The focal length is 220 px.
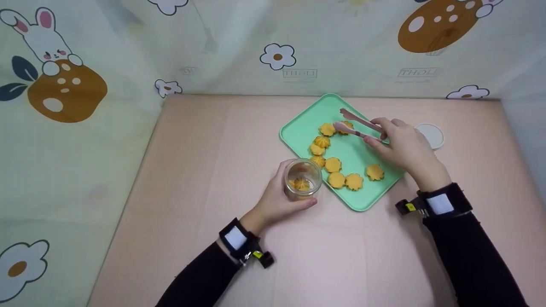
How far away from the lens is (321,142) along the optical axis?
588mm

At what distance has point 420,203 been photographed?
434mm

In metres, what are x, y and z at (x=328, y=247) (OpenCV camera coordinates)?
(0.116, 0.212, 0.498)

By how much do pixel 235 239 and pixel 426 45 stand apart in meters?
0.573

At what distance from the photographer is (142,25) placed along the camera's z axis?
0.493 metres

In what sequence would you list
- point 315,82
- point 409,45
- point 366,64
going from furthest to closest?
1. point 315,82
2. point 366,64
3. point 409,45

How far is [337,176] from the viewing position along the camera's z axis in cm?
55.0

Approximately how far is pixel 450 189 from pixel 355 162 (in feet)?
0.687

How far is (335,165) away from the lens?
1.838ft

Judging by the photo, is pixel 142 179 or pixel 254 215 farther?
pixel 142 179

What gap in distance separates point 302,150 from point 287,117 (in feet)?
0.372

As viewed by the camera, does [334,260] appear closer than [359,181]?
Yes

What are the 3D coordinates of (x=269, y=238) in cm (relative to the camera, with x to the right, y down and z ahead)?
(-1.7, 20.1, 51.7)

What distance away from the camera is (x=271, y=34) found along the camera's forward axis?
0.472m

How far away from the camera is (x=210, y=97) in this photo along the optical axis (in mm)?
720

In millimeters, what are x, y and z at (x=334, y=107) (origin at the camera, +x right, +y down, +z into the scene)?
(170, -131, 654)

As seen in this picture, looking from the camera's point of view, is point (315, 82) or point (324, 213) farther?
point (315, 82)

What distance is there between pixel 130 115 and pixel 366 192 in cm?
63.9

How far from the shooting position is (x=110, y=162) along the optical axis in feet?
1.853

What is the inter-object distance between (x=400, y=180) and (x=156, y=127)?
2.286ft

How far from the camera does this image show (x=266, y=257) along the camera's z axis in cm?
47.4

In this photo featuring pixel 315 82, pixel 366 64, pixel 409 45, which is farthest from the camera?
pixel 315 82

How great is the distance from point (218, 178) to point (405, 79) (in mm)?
552
